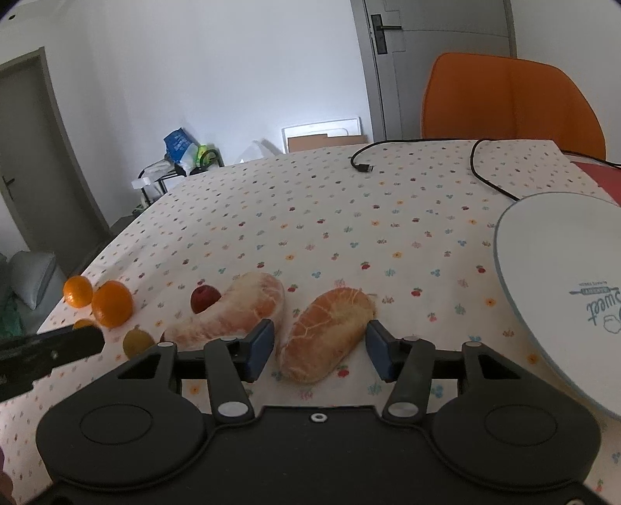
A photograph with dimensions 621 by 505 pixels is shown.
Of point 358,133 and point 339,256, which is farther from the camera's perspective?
point 358,133

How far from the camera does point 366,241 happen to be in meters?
0.241

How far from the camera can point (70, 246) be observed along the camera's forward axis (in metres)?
1.835

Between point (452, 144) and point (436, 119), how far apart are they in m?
0.153

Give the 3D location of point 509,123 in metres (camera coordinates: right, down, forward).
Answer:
(0.431, -0.304, 0.504)

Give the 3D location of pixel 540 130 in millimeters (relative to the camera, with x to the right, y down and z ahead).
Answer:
(506, -291, 474)

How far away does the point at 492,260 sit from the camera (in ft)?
0.630

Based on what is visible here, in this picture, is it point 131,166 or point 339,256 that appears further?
point 131,166

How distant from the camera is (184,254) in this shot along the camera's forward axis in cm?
28.5

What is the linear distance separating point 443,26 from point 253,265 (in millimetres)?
1594

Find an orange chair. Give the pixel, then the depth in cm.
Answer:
(509, 101), 48.8 cm

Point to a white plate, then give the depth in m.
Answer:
(559, 288), 0.150 m

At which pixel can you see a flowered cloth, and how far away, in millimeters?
[349, 218], 274 millimeters

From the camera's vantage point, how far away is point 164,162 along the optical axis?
1705mm

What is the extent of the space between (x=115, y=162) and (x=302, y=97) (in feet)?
5.574

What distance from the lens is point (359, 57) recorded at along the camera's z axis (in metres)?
1.272

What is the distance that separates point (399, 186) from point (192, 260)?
9.23 inches

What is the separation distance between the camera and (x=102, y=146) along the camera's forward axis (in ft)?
6.025

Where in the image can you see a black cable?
[419, 140]

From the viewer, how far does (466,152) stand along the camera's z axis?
361 millimetres

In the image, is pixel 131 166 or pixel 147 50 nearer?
pixel 147 50
